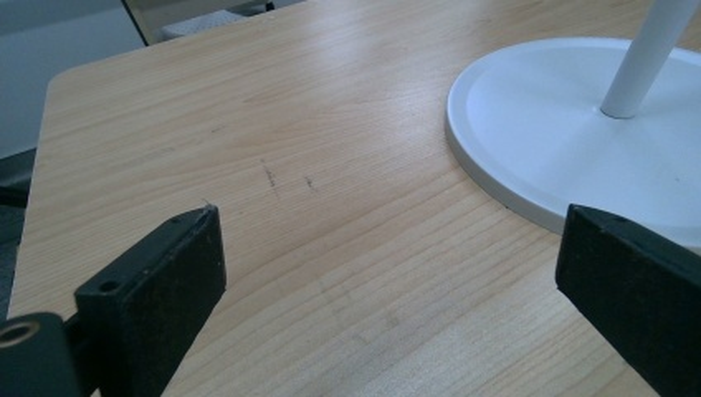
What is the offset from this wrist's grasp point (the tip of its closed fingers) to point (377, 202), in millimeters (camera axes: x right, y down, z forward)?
(6, -5, 96)

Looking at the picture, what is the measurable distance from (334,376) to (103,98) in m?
0.33

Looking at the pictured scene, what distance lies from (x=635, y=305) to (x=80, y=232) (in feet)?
0.87

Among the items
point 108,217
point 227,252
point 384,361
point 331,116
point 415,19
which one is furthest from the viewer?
point 415,19

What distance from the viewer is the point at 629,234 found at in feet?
0.24

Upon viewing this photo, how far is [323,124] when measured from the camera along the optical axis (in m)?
0.27

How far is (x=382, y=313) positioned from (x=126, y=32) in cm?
134.0

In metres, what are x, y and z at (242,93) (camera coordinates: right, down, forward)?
(-0.093, -0.091, 0.308)

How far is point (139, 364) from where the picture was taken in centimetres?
6.2

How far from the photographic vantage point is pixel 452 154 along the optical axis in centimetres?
23.1

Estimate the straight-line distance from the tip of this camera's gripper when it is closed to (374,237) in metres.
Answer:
0.08

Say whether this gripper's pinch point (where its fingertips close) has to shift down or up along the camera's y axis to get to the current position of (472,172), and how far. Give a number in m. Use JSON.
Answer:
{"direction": "up", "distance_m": 0.023}

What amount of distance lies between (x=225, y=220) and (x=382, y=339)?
115 mm

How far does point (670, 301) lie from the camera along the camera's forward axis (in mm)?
63

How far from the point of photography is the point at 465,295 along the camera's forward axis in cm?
16.6

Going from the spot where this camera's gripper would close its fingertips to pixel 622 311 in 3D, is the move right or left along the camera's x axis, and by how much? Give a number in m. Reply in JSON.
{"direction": "right", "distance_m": 0.047}

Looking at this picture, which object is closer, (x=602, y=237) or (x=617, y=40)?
(x=602, y=237)

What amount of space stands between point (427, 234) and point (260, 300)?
0.09 m

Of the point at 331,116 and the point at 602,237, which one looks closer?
the point at 602,237

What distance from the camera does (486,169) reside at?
20.3 cm

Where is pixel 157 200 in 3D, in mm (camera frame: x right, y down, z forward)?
(-124, 1, 229)

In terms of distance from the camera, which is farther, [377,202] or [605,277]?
[377,202]

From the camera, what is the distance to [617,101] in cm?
21.7

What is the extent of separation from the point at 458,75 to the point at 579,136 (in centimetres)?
9.7

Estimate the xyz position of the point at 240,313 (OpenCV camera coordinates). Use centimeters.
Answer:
(-5.3, 5.5, 17.1)

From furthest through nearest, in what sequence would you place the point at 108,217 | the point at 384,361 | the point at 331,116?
1. the point at 331,116
2. the point at 108,217
3. the point at 384,361

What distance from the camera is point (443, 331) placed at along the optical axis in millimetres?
156
